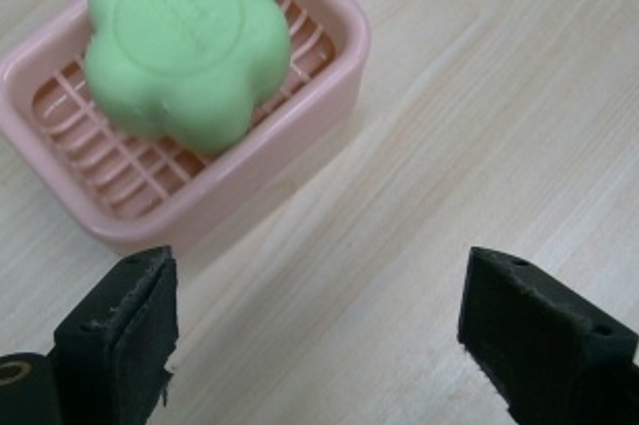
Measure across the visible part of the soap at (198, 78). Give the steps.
True span: about 6.1 cm
Edges: (86, 78), (285, 78)
Apparent span = 285 - 86 = 199 px
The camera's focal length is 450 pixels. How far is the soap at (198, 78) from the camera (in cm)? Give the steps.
Distance = focal length * true span / apparent span = 450 * 6.1 / 199 = 13.8 cm
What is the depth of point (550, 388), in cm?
7.3
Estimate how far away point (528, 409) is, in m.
0.079
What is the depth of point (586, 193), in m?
0.182
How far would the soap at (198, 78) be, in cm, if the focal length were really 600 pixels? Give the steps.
Distance = focal length * true span / apparent span = 600 * 6.1 / 199 = 18.4 cm
